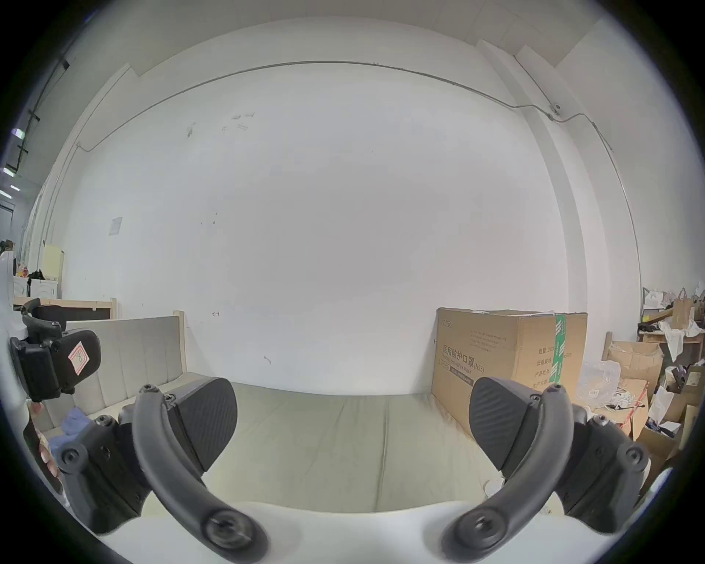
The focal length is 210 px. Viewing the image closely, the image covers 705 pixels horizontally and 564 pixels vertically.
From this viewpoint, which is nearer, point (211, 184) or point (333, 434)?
point (333, 434)

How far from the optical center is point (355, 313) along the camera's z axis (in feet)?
3.508

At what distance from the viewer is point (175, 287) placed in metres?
1.018

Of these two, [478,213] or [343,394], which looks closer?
[343,394]

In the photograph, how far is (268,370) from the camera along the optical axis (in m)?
1.015

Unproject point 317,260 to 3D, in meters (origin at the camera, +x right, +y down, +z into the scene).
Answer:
(-0.184, -0.115, 1.081)

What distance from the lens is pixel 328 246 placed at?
1.090 m

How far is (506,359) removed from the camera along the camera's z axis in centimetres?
52.3

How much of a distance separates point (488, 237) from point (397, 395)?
1.101 meters

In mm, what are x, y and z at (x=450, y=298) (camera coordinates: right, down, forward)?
(555, 91, 1097)

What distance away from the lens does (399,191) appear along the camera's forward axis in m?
1.133

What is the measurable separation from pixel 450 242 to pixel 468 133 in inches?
38.58

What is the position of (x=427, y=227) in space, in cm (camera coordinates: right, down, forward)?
(43.2, -31.7, 112.2)

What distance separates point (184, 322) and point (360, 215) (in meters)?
1.249

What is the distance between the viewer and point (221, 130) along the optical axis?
1.122 metres

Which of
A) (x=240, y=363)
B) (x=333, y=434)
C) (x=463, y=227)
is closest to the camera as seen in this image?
(x=333, y=434)

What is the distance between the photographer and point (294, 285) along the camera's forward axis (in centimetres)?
106.4

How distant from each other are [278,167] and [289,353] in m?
1.094

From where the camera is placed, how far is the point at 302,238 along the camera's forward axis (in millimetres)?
1086

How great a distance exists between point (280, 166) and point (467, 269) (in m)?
1.299

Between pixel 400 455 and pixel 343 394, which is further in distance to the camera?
pixel 343 394

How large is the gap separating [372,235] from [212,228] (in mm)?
966

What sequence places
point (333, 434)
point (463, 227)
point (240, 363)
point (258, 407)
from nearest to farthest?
point (333, 434) < point (258, 407) < point (240, 363) < point (463, 227)
